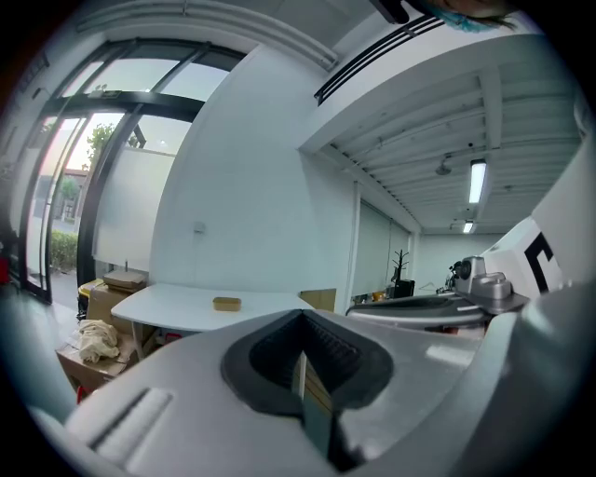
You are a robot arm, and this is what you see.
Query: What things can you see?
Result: I can see a white table with a small tan tray on it, cardboard boxes, a pale cloth, tall dark-framed windows, ceiling lights and a gripper.
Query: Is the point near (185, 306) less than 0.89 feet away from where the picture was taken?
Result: No.
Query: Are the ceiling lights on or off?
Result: On
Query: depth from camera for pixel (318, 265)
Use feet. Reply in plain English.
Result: In this image, the depth of pixel (318, 265) is roughly 5.6 feet.
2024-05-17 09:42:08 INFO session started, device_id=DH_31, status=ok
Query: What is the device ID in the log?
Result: The device ID is DH_31.
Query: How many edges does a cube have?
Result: Twelve edges
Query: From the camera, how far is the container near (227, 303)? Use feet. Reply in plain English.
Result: Seen from the camera, the container near (227, 303) lies at a depth of 2.4 feet.
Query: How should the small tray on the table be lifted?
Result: Level
